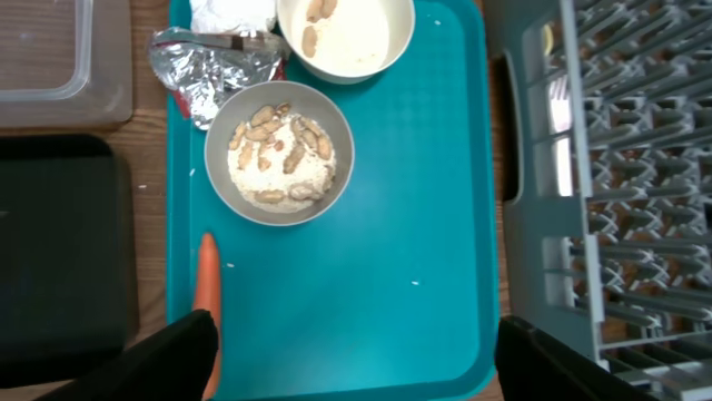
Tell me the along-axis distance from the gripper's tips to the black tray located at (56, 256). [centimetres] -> 18.4 cm
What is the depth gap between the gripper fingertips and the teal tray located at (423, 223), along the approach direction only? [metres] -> 0.242 m
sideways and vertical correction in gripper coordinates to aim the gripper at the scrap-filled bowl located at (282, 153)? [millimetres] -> 68 mm to the left and 33 mm down
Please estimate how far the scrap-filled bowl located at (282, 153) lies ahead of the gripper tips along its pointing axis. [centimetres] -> 24.5 cm
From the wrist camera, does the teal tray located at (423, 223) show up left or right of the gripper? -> right
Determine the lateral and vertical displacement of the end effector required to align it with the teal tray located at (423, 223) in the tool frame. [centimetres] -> 6.6 cm to the right and 10.5 cm down
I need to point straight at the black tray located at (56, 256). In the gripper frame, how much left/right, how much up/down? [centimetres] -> 25.9 cm to the left and 10.6 cm down
